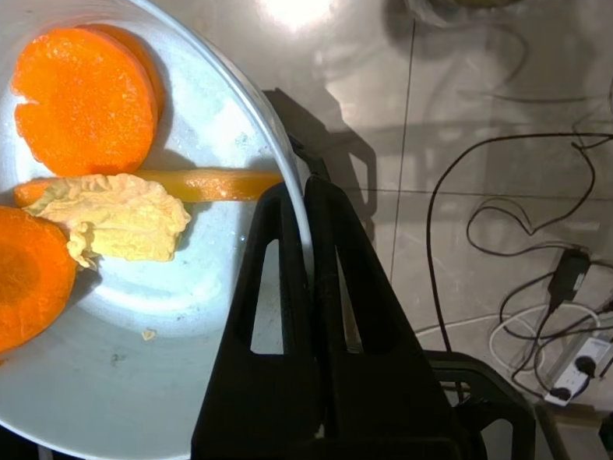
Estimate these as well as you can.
Question: Is point (364, 195) nearer than 84 cm to the camera or not? Answer yes or no.
Answer: No

Question: Please report the distance between the lens and point (604, 83).
Answer: 101.5 cm

Question: Tell me the distance between the camera and point (558, 241).
Answer: 118.2 cm

Question: What's the distance from my viewpoint to point (480, 305)?
Answer: 128.0 cm

